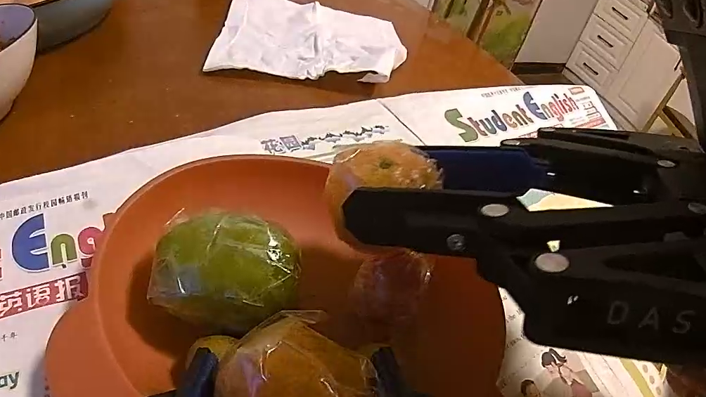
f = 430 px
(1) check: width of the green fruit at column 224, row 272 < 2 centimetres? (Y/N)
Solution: N
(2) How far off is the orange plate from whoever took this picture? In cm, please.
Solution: 13.0 centimetres
